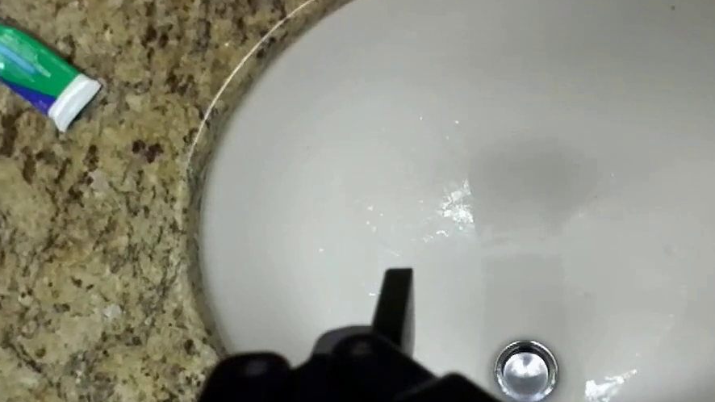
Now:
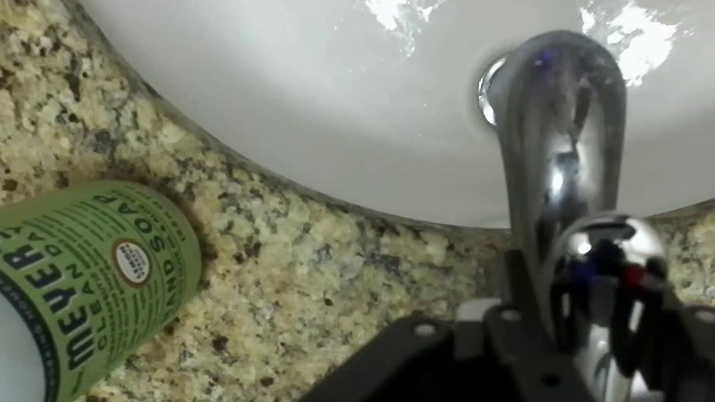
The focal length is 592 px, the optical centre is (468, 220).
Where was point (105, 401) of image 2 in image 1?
out of view
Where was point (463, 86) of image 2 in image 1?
out of view
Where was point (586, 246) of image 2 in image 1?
out of view
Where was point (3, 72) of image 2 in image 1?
[172, 396]
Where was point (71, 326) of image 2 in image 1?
out of view
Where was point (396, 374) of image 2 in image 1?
on the gripper
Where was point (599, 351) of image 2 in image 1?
out of view
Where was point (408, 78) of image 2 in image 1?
out of view
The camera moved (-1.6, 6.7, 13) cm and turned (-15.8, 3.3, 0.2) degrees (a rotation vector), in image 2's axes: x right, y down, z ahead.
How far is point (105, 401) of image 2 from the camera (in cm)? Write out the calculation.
Match in image 1: out of view, so can't triangulate
Depth by eye ≈ 27.4 cm
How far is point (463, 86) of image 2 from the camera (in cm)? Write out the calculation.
Match in image 1: out of view, so can't triangulate
Depth by eye ≈ 23.4 cm
